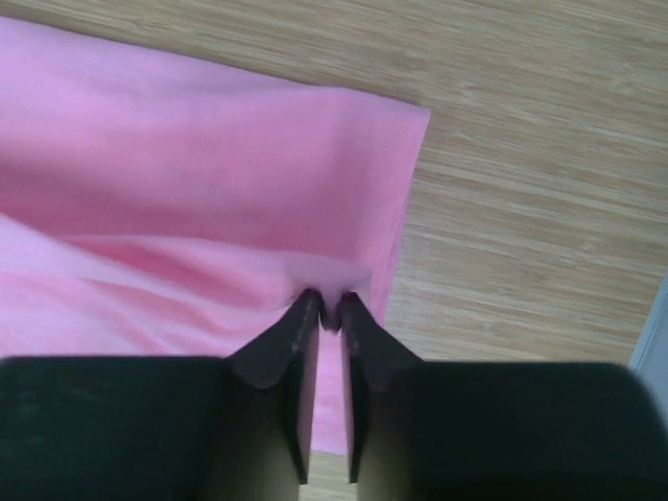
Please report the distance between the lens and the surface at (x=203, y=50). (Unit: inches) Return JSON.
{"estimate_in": 7.5}

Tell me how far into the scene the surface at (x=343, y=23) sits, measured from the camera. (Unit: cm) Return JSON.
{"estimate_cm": 19.0}

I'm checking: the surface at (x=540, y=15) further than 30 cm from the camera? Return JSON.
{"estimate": false}

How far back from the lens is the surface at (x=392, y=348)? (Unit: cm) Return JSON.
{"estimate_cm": 9.2}

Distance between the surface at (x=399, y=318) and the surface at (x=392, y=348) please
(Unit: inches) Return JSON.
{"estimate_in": 5.2}

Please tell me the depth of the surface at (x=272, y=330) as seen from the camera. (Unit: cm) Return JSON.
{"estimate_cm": 10.2}

